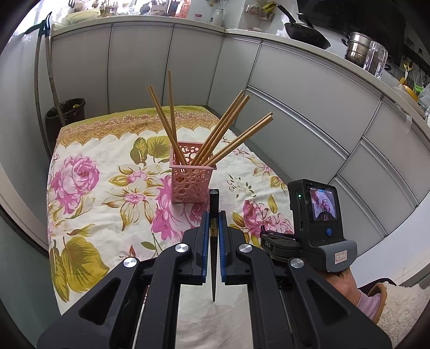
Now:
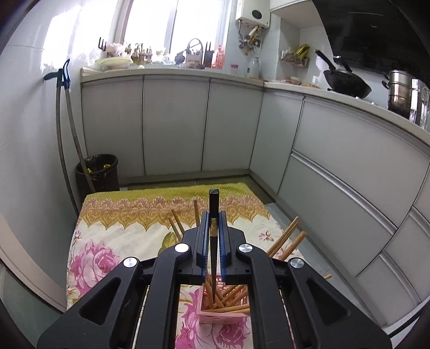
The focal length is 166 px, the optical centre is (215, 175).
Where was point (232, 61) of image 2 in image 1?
[196, 11]
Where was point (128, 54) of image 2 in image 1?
[95, 8]
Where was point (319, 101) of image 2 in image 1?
[275, 44]
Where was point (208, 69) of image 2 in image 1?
[173, 17]
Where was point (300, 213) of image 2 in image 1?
[256, 141]
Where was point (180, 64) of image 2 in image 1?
[145, 13]
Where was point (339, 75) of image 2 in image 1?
[299, 27]
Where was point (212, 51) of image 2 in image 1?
[178, 2]
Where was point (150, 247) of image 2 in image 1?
[123, 149]
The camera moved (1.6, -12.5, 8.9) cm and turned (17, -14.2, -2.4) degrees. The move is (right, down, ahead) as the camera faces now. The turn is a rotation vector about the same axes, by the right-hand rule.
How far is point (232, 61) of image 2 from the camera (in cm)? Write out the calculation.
Same point in image 1: (196, 11)
Lens distortion: too large to triangulate
Estimated depth: about 132.2 cm
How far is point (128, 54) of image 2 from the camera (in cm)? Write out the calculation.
Same point in image 1: (95, 8)
Lens distortion: too large to triangulate
Estimated depth: about 101.6 cm
